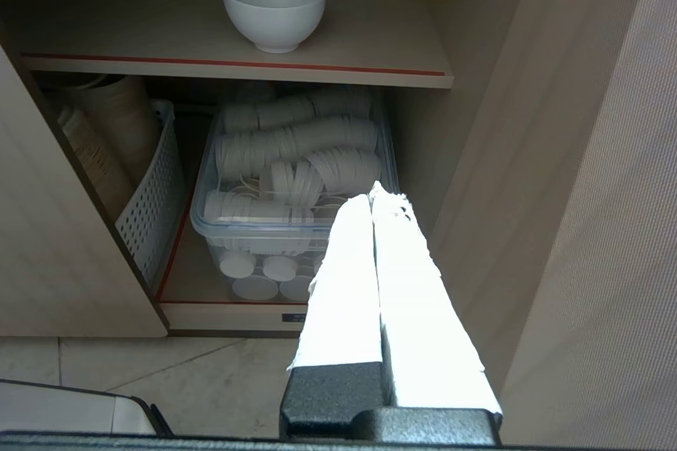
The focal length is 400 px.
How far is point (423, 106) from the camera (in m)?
0.556
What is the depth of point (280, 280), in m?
0.675
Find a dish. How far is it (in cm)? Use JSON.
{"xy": [274, 23], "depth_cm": 42.3}
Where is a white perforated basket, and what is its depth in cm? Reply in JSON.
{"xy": [152, 188], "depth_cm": 67.6}
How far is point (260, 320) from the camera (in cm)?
71.0
